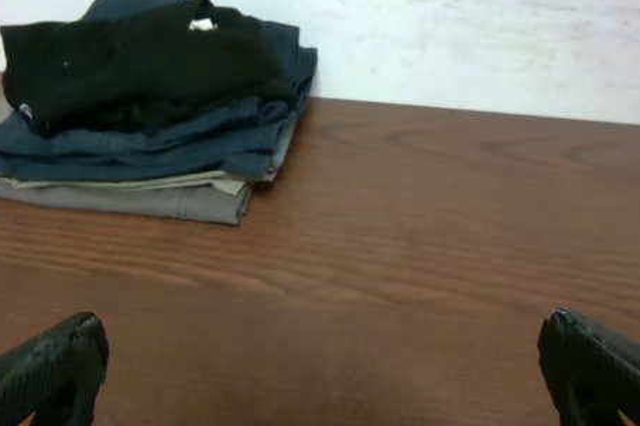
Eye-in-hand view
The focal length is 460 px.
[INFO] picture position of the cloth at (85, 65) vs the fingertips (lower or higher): Higher
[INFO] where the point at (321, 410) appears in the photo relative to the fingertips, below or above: Below
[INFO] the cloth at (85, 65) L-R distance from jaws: Left 204 millimeters
